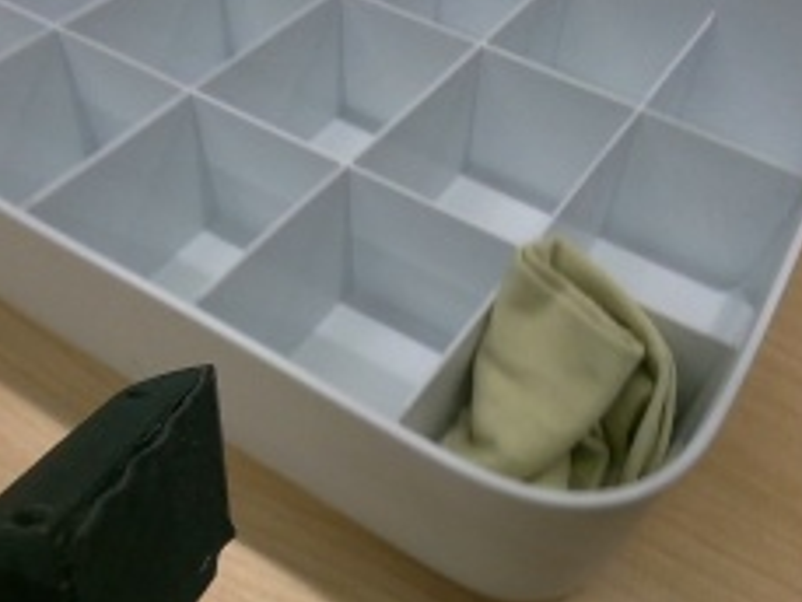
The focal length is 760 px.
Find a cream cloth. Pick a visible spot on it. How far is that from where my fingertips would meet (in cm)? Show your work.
Where the fingertips would meet: pixel (517, 401), depth ≈ 11.2 cm
Cream cloth: pixel (569, 414), depth ≈ 18.8 cm
Forward = object depth − fingertip depth = 18.8 − 11.2 = 7.6 cm
Right of the fingertips ≈ 1.9 cm
Down from the fingertips ≈ 0.8 cm
Distance = √(forward² + right² + down²) = √(7.6² + 1.9² + 0.8²) = 7.9 cm
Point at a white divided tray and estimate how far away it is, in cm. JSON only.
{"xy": [232, 141], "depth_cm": 24.7}
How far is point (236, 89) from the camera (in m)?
0.260
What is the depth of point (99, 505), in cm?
6.6
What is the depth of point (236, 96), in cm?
26.1
